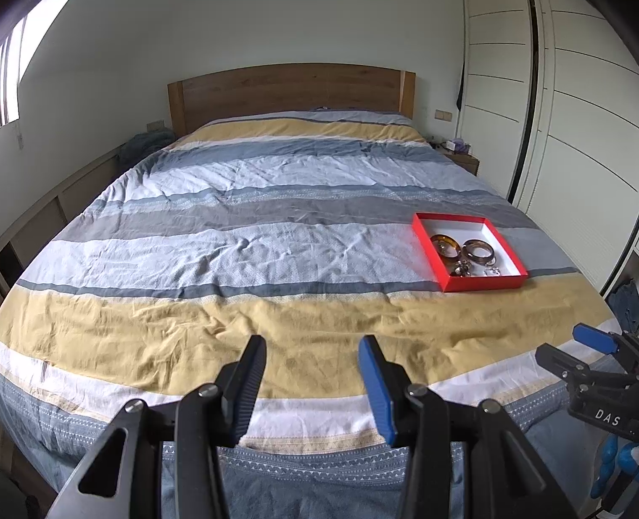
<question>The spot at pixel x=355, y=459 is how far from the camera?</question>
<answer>It's about 8.0 inches away.</answer>
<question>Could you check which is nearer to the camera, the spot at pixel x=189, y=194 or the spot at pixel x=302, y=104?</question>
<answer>The spot at pixel x=189, y=194 sits closer.</answer>
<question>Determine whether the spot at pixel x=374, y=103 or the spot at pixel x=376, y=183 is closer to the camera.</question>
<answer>Looks like the spot at pixel x=376, y=183.</answer>
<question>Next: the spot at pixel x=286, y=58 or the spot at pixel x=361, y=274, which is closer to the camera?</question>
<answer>The closer one is the spot at pixel x=361, y=274.</answer>
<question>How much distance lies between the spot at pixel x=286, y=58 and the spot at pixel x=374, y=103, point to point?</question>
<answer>Roughly 29.0 inches in a straight line.</answer>
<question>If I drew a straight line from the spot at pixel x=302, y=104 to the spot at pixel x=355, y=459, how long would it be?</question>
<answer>About 77.0 inches.</answer>
